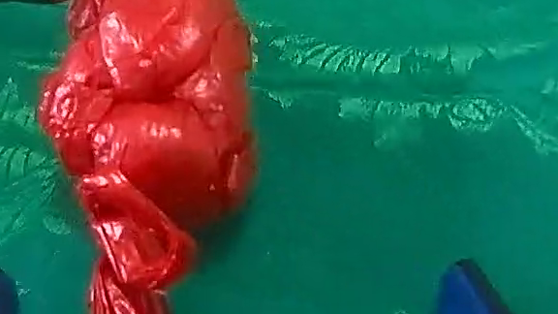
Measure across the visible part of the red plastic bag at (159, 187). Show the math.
Actual size ≈ 3.7 cm
Edge pixels: (77, 192), (252, 183)
Size in the image = √((252 − 77)² + (192 − 183)²) = 175 px
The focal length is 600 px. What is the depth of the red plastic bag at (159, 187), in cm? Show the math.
Distance = focal length × actual size / size in the image = 600 × 3.7 / 175 = 12.7 cm
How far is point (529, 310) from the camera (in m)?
0.12
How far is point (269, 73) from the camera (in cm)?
16.5
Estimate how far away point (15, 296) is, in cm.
12.1
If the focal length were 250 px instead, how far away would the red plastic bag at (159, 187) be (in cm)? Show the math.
Distance = focal length × actual size / size in the image = 250 × 3.7 / 175 = 5.3 cm
